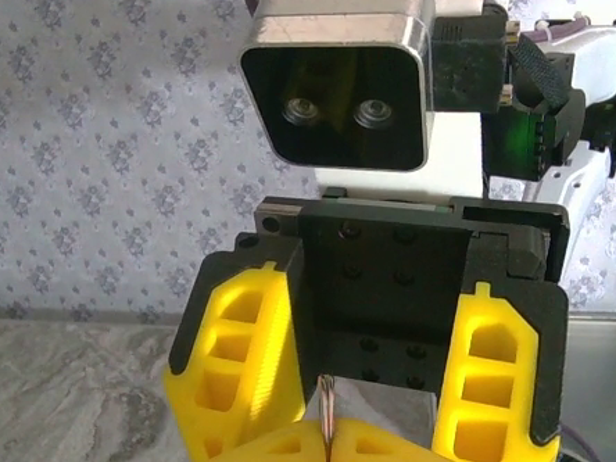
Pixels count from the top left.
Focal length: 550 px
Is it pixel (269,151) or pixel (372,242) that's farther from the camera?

The farther one is pixel (269,151).

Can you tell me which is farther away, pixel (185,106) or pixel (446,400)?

I'd go with pixel (185,106).

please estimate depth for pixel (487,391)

12.1 centimetres from the camera.

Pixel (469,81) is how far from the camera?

12.1 centimetres, roughly.

